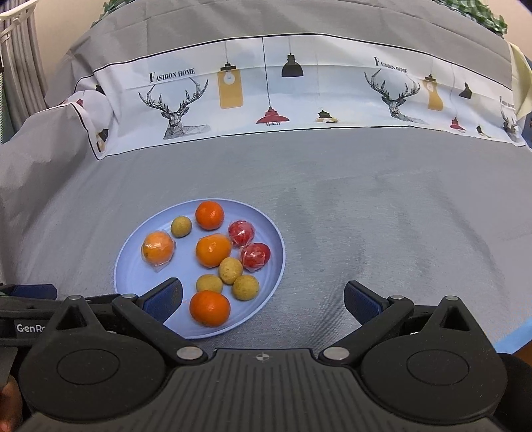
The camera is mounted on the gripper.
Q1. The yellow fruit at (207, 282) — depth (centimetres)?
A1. It's 24.2 centimetres away.

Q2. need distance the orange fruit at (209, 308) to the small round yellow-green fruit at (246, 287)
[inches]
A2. I get 1.8 inches.

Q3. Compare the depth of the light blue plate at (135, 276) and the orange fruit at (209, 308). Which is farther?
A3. The farther one is the light blue plate.

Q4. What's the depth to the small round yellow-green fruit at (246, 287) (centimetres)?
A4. It's 23.7 centimetres away.

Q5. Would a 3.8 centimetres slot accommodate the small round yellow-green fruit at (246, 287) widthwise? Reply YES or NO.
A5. YES.

